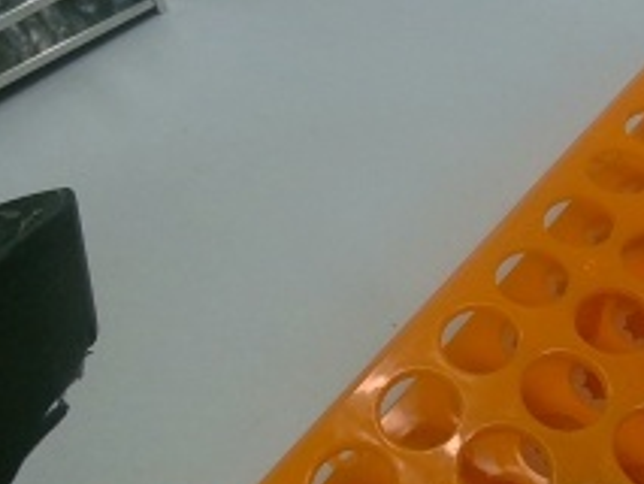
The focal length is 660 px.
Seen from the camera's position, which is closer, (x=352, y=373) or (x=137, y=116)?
(x=352, y=373)

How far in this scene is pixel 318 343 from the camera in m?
0.223

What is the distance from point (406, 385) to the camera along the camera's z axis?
0.155 metres

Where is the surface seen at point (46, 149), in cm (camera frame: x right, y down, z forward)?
(-13.6, -4.6, 33.4)

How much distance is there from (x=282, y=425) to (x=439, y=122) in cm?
14.7

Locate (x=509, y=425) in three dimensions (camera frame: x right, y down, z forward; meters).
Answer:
(0.040, 0.039, 0.139)

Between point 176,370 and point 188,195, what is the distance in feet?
0.287

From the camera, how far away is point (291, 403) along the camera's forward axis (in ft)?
0.690

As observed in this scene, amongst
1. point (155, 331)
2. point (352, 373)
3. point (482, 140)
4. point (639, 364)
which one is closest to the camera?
point (639, 364)

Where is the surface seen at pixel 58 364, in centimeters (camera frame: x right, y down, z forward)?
(-3.0, 1.4, 7.9)

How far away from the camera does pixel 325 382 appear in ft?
0.697

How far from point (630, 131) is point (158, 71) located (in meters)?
0.256

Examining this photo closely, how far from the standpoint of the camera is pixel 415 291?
0.747 ft

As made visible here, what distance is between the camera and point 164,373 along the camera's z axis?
229 millimetres

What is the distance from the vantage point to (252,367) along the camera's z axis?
22.3 cm

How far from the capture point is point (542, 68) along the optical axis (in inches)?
11.52

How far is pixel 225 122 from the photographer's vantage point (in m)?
0.317

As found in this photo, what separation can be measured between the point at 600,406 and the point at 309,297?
0.118m

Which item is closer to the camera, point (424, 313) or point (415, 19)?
point (424, 313)

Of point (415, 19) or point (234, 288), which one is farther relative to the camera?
point (415, 19)

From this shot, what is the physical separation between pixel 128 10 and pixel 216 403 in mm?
268

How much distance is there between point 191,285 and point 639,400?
16.6 centimetres

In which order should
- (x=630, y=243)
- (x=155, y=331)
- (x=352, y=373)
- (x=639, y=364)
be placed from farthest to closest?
(x=155, y=331) → (x=352, y=373) → (x=630, y=243) → (x=639, y=364)
